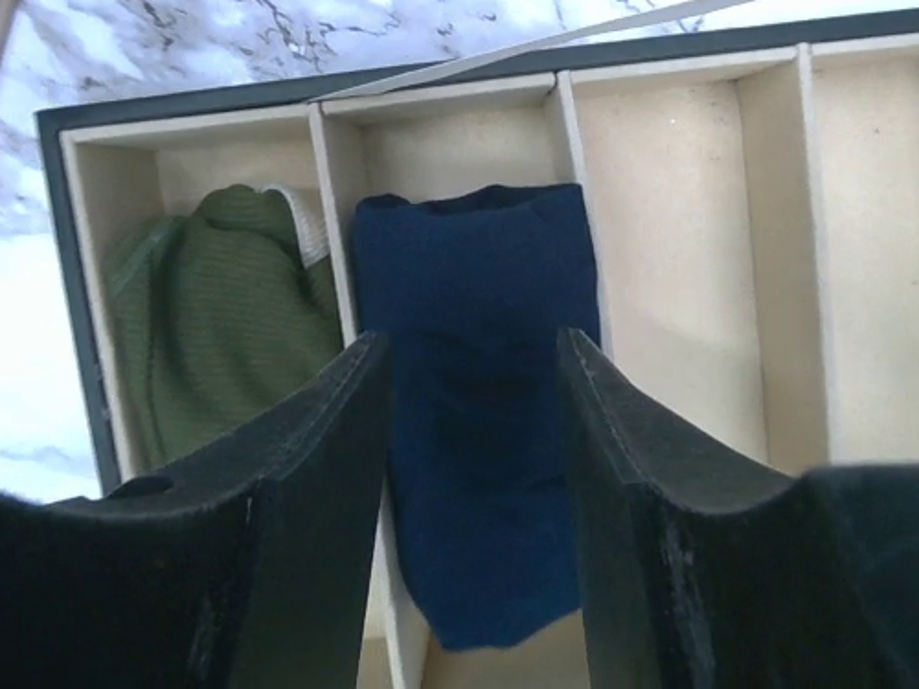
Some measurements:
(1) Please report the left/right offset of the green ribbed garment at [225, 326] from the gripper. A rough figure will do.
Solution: Left: 6 cm.
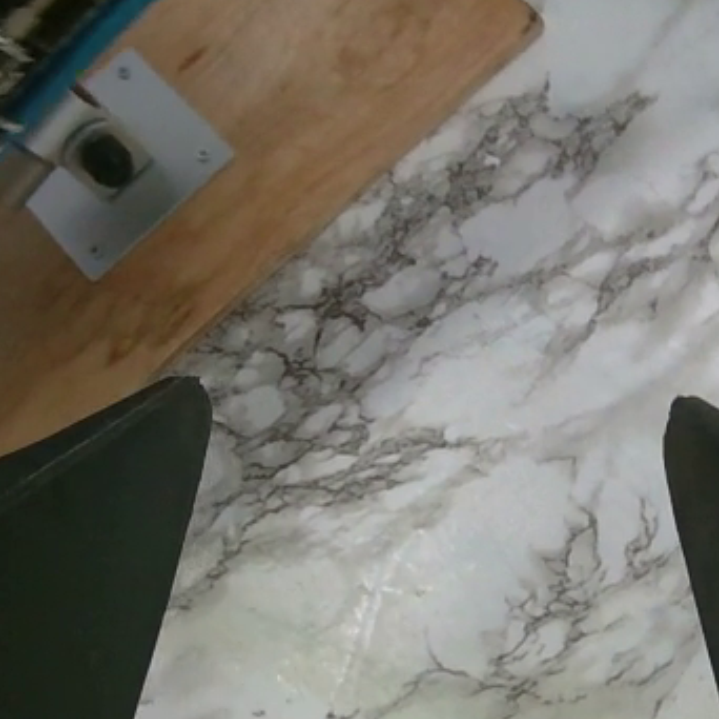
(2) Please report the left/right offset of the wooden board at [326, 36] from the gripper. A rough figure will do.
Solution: Left: 6 cm.
